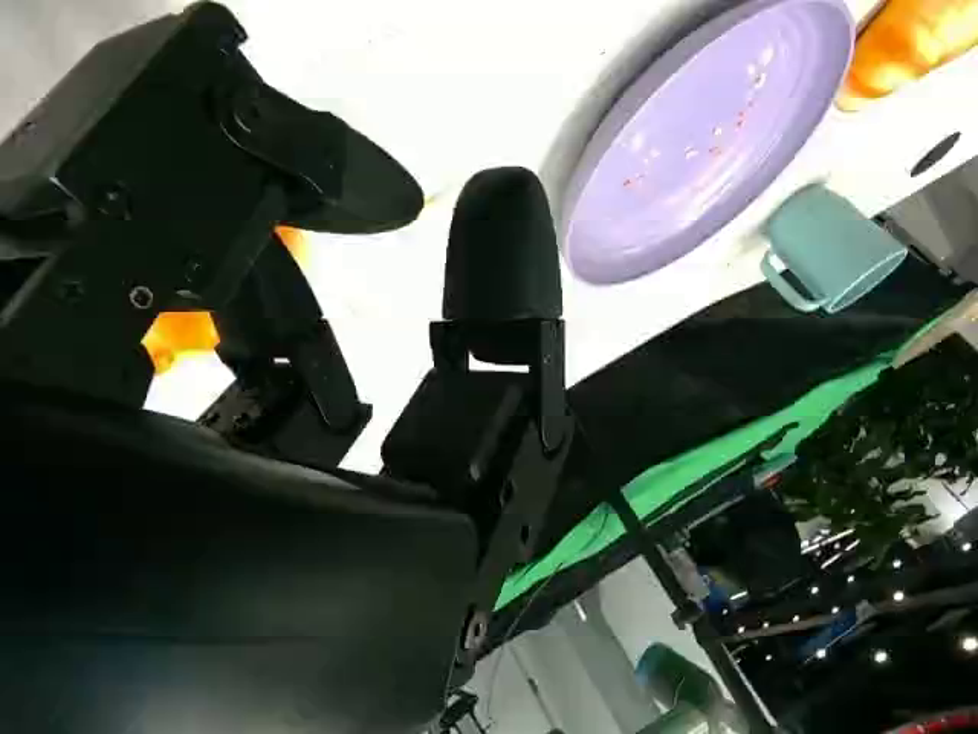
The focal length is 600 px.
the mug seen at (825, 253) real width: 11.6cm
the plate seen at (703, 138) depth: 36.4cm
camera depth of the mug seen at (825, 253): 50.4cm
